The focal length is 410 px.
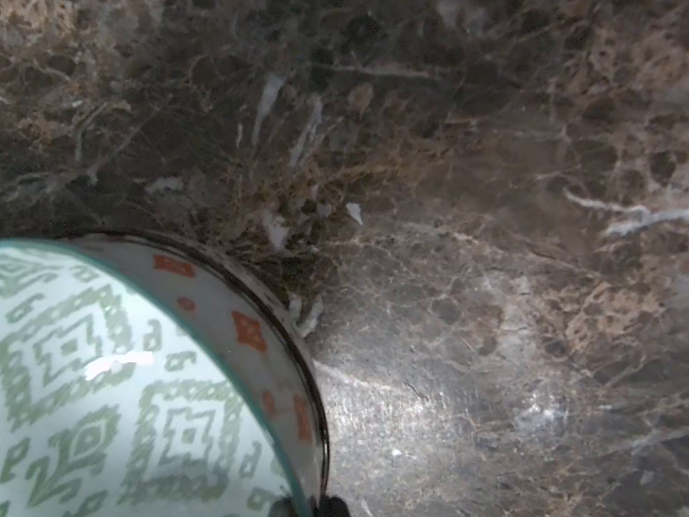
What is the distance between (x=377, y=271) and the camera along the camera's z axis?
158mm

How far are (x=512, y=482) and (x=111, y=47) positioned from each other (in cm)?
22.3

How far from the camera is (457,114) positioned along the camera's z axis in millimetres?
144

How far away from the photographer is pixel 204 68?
0.480 ft

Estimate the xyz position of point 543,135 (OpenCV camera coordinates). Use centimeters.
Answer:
(6.4, -3.7, 14.4)

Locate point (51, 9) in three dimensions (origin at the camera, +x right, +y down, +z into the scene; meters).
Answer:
(-0.108, -0.085, 0.145)

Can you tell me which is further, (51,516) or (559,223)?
(559,223)

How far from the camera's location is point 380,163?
150 mm

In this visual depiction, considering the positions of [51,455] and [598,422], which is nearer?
[51,455]

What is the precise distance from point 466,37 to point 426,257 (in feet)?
0.222

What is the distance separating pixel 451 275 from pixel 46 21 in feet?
0.569

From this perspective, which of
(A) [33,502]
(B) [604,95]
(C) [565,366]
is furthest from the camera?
(C) [565,366]

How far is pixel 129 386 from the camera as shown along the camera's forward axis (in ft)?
0.418

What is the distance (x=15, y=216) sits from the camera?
0.165 meters

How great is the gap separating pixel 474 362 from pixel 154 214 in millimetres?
137

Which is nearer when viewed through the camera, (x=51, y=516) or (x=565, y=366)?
(x=51, y=516)

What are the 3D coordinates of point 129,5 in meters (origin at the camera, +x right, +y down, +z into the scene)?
(-0.077, -0.083, 0.143)

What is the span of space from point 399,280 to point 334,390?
5.1 cm

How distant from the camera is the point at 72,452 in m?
0.122

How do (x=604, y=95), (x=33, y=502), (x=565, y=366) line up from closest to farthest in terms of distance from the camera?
(x=33, y=502), (x=604, y=95), (x=565, y=366)

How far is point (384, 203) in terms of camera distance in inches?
6.00

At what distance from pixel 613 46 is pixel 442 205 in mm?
65

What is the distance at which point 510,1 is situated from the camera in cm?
13.6
